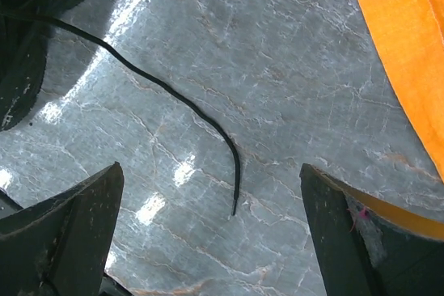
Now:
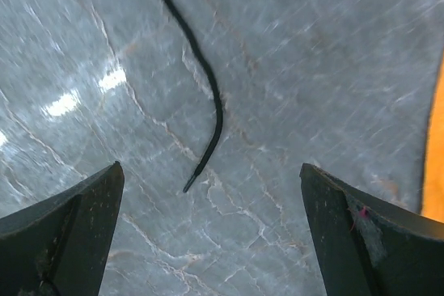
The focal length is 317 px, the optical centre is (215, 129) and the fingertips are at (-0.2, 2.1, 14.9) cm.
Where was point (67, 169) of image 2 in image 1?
[148, 224]
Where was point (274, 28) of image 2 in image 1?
[244, 79]
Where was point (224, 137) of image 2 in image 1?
[244, 164]
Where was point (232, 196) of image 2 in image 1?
[270, 208]
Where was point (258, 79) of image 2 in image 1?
[249, 115]
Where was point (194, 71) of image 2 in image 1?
[205, 127]
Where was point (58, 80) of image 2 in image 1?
[125, 164]
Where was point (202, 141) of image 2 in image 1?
[230, 172]
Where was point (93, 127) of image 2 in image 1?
[155, 187]
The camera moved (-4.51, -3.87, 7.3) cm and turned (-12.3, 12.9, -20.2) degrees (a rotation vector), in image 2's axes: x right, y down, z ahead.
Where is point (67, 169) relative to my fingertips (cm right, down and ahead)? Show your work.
Match in image 1: (148, 224)
Lens distortion: small
Without the rotation = (148, 224) rotated by (12.3, -12.9, 20.2) degrees = (54, 116)
Shift in y = 116 - 169 = -53 px
Pixels from centre = 116 - 129 = -13 px
Depth = (focal length * move down - pixels from centre * move ahead) / shift = (317 * (-3.87) - (-13) * 7.3) / (-53) = (-1226.79 - (-94.9)) / (-53) = -1131.89 / (-53) = 21.4 cm
Right of the camera = (x - centre x) * depth / focal length = (67 - 215) * 21.4 / 317 = -10.0 cm
Down from the camera = (y - centre y) * depth / focal length = (169 - 129) * 21.4 / 317 = 2.7 cm
From the fingertips = (right, down, depth) - fingertips = (-10.0, 2.7, 21.4) - (-0.2, 2.1, 14.9) = (-9.8, 0.6, 6.5) cm
Between the fingers? no
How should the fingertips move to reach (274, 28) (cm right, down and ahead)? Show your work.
Match in image 1: (244, 79)
Lens distortion: small
Without the rotation = (244, 79) rotated by (12.3, -12.9, 20.2) degrees = (202, 8)
Shift in x = 202 - 274 = -72 px
Pixels from centre = 202 - 215 = -13 px
Depth = (focal length * move right - pixels from centre * move ahead) / shift = (317 * (-4.51) - (-13) * 7.3) / (-72) = (-1429.67 - (-94.9)) / (-72) = -1334.77 / (-72) = 18.5 cm
Right of the camera = (x - centre x) * depth / focal length = (274 - 215) * 18.5 / 317 = 3.4 cm
Down from the camera = (y - centre y) * depth / focal length = (28 - 129) * 18.5 / 317 = -5.9 cm
From the fingertips = (right, down, depth) - fingertips = (3.4, -5.9, 18.5) - (-0.2, 2.1, 14.9) = (3.6, -8.0, 3.6) cm
Between the fingers? no
